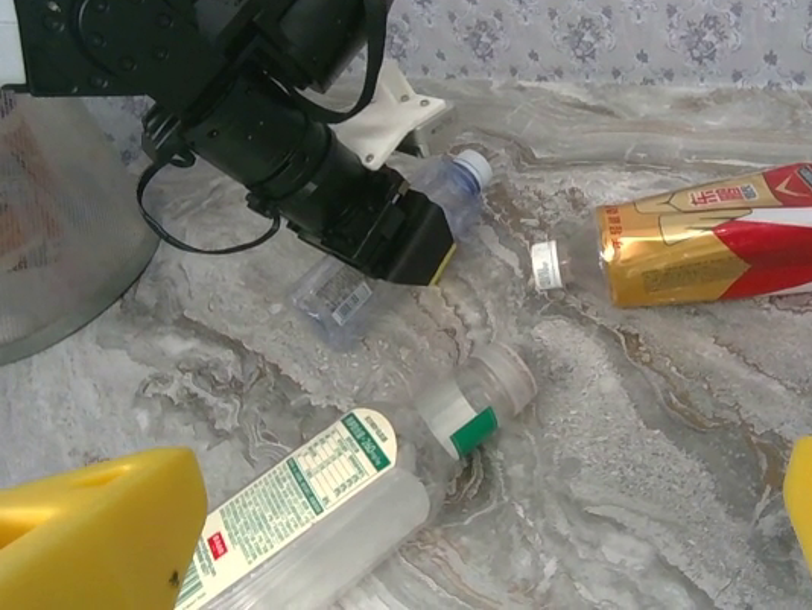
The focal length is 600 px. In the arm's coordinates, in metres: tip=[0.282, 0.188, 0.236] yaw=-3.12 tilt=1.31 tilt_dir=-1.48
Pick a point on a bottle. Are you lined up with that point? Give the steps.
Bottle: at (353, 495)
Spot straight below the gripper: below the picture
Error right in the picture ≈ -0.100 m
Error up in the picture ≈ 0.081 m
Picture right, in the arm's axes = (cos(yaw), sin(yaw)) = (cos(-3.12), sin(-3.12)) = (-1.000, -0.022)
Picture up, in the arm's axes = (-sin(yaw), cos(yaw)) = (0.022, -1.000)
Move = error right · picture right + error up · picture up = -0.100 · (-1.000, -0.022) + 0.081 · (0.022, -1.000) = (0.102, -0.079) m
New position = tip + move = (0.282, 0.188) + (0.102, -0.079) = (0.384, 0.109) m
Distance to move = √(0.102² + (-0.079)²) = 0.129 m
Lined up (within 0.02 m)? 0.129 ≥ 0.02, so no
